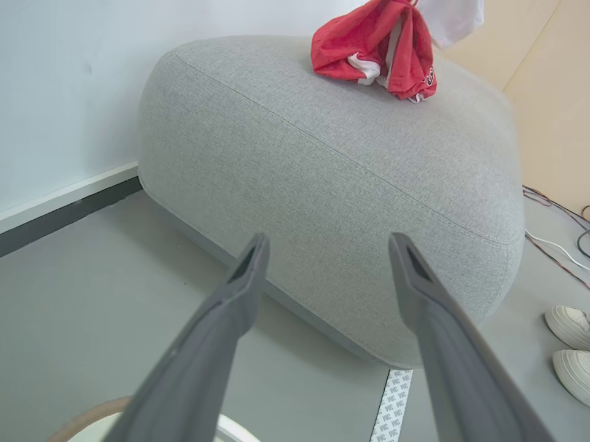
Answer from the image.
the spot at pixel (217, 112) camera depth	36.1 cm
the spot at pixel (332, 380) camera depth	45.4 cm
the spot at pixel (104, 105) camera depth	46.9 cm
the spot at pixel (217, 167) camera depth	37.8 cm
